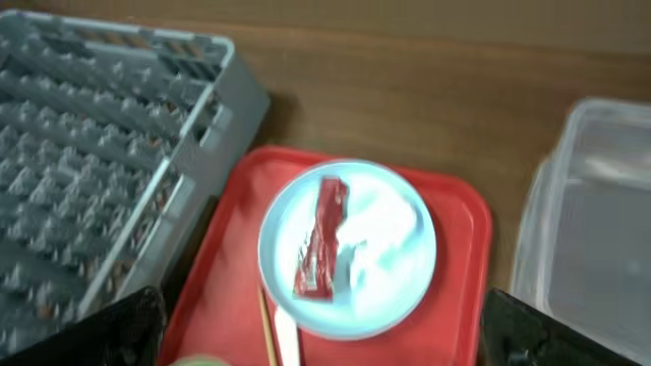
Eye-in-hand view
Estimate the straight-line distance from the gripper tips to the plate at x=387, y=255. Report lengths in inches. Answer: about 10.0 in
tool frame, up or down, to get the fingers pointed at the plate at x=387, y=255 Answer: down
